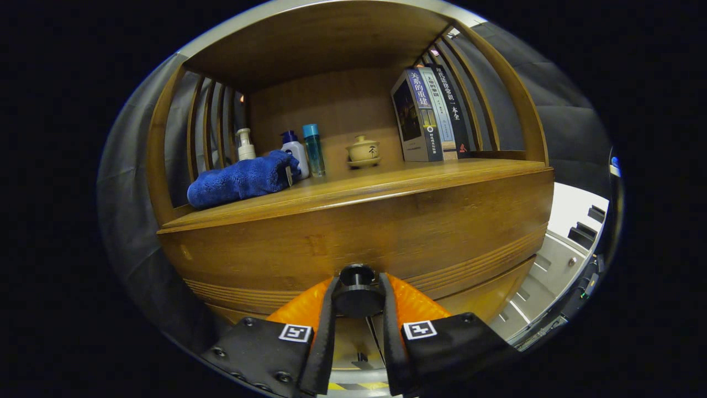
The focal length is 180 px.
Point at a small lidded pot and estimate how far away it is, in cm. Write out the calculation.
Pixel: (363, 150)
Endpoints: (347, 153), (379, 149)
Size in the image = √((379 - 347)² + (153 - 149)²) = 32 px
Actual size ≈ 7.6 cm
Depth = focal length · actual size / size in the image = 180 · 7.6 / 32 = 42.8 cm
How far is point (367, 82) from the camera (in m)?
0.422
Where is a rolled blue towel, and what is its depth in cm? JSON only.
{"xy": [243, 180], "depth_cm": 20.7}
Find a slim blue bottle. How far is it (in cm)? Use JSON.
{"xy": [313, 148], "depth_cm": 40.3}
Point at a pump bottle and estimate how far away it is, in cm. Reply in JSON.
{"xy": [244, 145], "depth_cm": 38.4}
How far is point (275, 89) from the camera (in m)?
0.419
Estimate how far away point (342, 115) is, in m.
0.452
